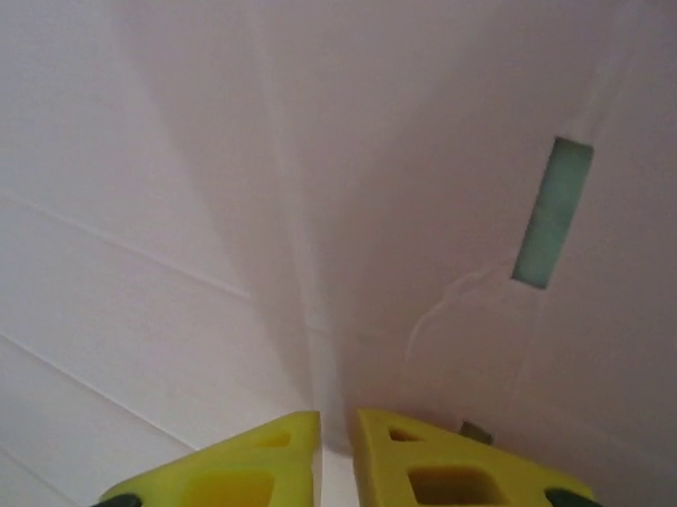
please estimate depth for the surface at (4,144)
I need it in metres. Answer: 0.122 m
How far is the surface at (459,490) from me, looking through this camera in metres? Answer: 0.073 m
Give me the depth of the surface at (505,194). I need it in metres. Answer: 0.072 m
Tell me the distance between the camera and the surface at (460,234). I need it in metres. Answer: 0.077 m
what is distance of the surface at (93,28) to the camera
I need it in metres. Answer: 0.099 m
